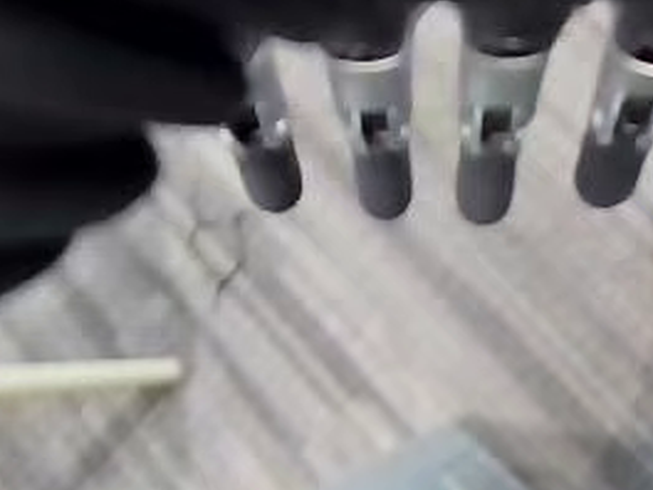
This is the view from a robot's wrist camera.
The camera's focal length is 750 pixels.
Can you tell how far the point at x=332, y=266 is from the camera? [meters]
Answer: 0.664
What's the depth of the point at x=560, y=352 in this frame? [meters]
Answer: 0.570
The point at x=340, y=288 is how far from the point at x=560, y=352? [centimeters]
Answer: 20.0
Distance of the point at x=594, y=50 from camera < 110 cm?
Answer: Yep.
